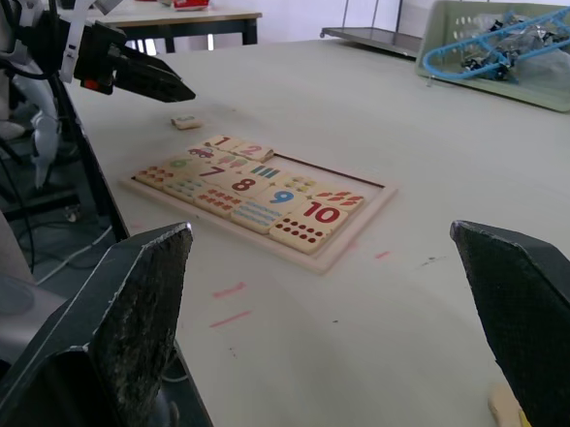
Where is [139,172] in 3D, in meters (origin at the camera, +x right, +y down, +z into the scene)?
(-0.128, -0.035, 0.328)

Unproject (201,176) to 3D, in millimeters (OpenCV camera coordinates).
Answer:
(-72, -31, 324)

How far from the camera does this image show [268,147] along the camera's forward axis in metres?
0.384

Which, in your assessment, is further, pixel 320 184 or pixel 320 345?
pixel 320 184

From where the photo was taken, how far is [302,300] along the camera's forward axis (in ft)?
0.695

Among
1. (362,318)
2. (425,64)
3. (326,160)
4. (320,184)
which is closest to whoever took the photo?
(362,318)

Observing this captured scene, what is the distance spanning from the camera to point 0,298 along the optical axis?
36.7cm

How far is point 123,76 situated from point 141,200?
0.531 feet

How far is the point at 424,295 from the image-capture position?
214mm

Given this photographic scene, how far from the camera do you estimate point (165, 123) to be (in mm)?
441

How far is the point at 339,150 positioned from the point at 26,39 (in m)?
0.299

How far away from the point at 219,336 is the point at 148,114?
35.9 cm

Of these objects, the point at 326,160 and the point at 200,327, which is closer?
the point at 200,327

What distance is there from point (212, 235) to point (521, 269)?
211 mm

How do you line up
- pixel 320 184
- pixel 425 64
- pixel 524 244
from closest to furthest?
1. pixel 524 244
2. pixel 320 184
3. pixel 425 64

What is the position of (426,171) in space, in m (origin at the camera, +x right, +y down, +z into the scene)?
(0.126, -0.037, 0.337)

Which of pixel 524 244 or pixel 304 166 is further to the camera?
pixel 304 166

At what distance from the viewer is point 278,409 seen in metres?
0.160

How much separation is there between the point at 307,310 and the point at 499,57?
1.819 ft

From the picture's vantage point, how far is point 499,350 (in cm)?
8.2

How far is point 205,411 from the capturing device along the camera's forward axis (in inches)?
6.31

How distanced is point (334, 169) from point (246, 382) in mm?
216

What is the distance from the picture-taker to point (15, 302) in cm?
37.8
